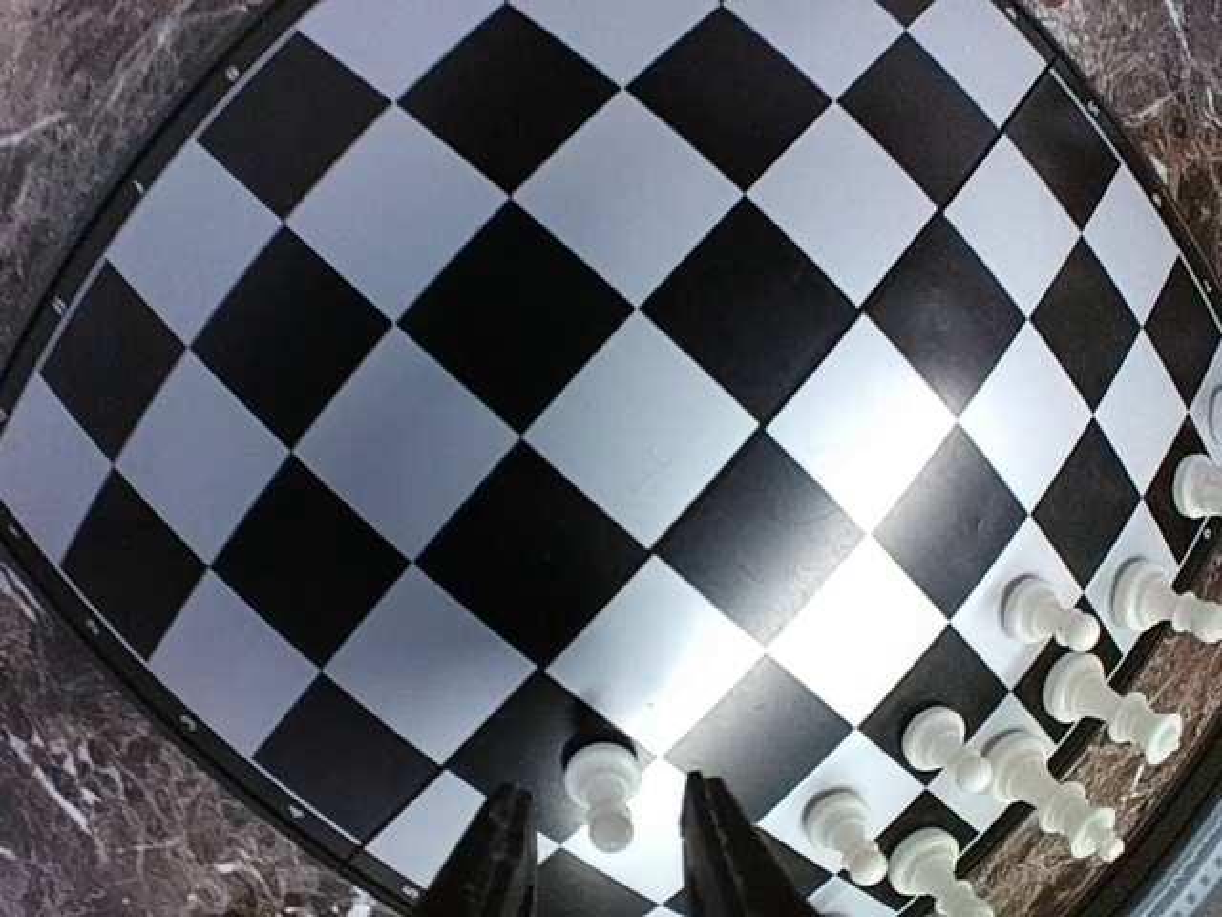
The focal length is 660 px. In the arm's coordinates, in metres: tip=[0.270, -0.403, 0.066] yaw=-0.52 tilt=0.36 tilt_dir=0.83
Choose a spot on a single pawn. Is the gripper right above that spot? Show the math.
Single pawn: pixel (606, 784)
Going straight down, the gripper lands at: (594, 717)
Error right in the image ~ 0.002 m
Error up in the image ~ -0.013 m
Image right, in the arm's axes = (cos(yaw), sin(yaw)) = (cos(-0.52), sin(-0.52)) = (0.868, -0.497)
Image up, in the arm's axes = (-sin(yaw), cos(yaw)) = (0.497, 0.868)
Move = error right * image right + error up * image up = 0.002 * (0.868, -0.497) + (-0.013) * (0.497, 0.868) = (-0.005, -0.012) m
Target = tip + move = (0.270, -0.403) + (-0.005, -0.012) = (0.265, -0.415) m
Distance to move = sqrt((-0.005)**2 + (-0.012)**2) = 0.013 m
Lined up (within 0.02 m)? 0.013 < 0.02, so yes
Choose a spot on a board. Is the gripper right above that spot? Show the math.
Board: pixel (575, 383)
Going straight down, the gripper lands at: (594, 717)
Error right in the image ~ -0.002 m
Error up in the image ~ 0.066 m
Image right, in the arm's axes = (cos(yaw), sin(yaw)) = (cos(-0.52), sin(-0.52)) = (0.868, -0.497)
Image up, in the arm's axes = (-sin(yaw), cos(yaw)) = (0.497, 0.868)
Move = error right * image right + error up * image up = -0.002 * (0.868, -0.497) + 0.066 * (0.497, 0.868) = (0.031, 0.058) m
Target = tip + move = (0.270, -0.403) + (0.031, 0.058) = (0.301, -0.345) m
Distance to move = sqrt(0.031**2 + 0.058**2) = 0.066 m
Lined up (within 0.02 m)? 0.066 >= 0.02, so no
